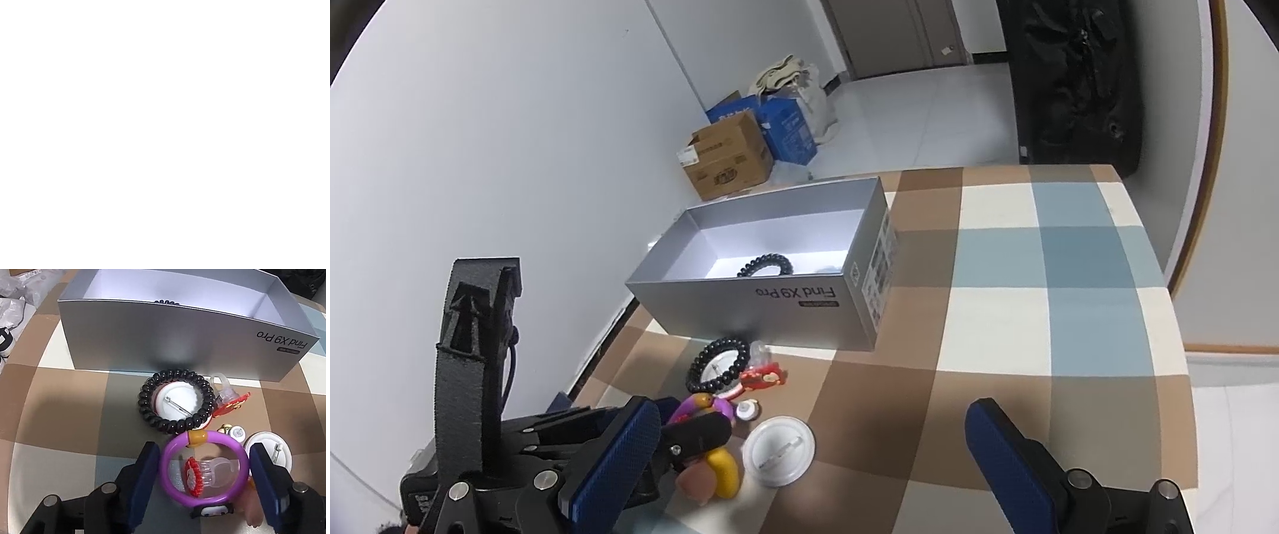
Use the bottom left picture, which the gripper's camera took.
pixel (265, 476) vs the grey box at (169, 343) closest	pixel (265, 476)
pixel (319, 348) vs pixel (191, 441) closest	pixel (191, 441)
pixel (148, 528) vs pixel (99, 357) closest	pixel (148, 528)
